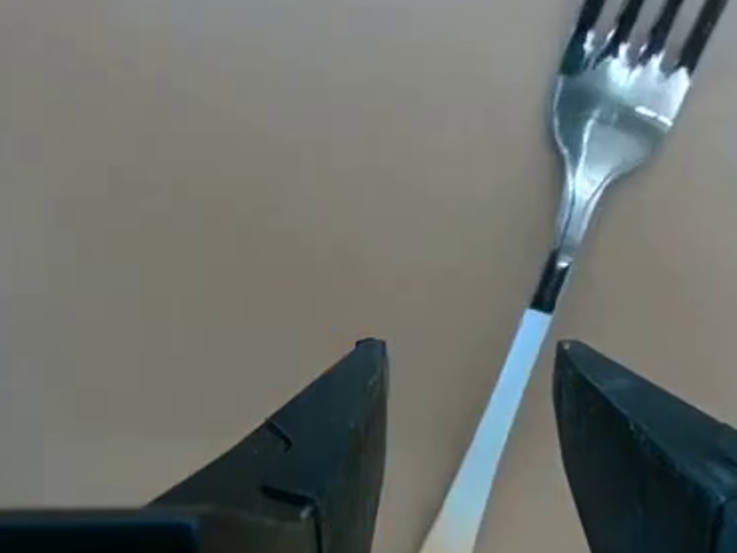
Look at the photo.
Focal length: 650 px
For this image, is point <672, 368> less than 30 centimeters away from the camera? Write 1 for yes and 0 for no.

1

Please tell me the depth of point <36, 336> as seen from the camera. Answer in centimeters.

18.0 centimeters

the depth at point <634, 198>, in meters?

0.154 meters

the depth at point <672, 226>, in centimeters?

15.3 centimeters

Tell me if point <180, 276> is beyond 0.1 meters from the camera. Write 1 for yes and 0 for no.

1

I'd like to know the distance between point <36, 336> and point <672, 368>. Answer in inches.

6.5 inches

